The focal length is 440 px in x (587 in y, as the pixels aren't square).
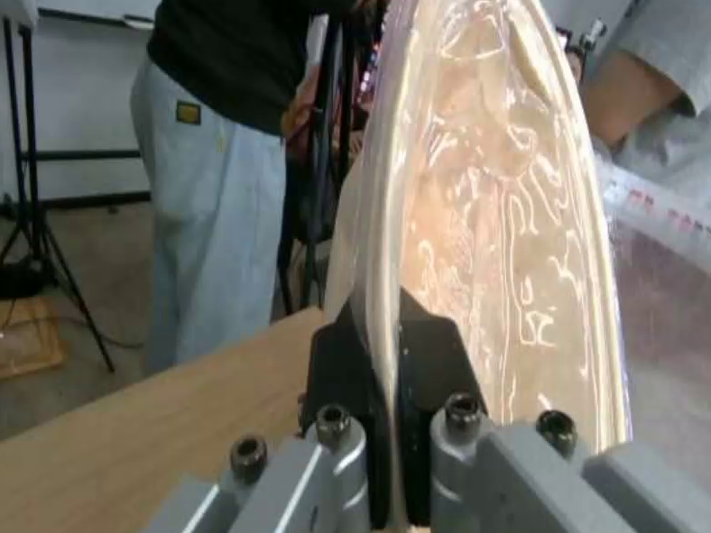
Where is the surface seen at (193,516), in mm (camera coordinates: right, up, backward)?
(-30, -35, -79)

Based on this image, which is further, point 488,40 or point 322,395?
point 488,40

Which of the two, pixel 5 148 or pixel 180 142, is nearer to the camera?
pixel 180 142

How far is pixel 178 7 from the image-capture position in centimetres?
79.0

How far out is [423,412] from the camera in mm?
102

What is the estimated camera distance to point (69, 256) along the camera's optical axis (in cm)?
203.7

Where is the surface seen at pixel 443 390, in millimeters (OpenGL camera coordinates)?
(21, -23, -106)

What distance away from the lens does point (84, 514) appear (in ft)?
1.251

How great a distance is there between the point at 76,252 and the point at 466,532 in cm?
241.5

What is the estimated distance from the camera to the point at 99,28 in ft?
6.889

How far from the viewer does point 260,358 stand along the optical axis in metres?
0.600

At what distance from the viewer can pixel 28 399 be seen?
4.663 ft

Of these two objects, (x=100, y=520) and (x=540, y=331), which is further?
(x=100, y=520)

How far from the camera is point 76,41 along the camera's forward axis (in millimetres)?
2065

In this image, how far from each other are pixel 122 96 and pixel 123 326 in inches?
40.31

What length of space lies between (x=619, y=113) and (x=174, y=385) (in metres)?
0.641

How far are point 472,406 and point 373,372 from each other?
28mm

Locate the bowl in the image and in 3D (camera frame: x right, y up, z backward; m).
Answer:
(494, 222), at (0.062, 0.014, -0.199)
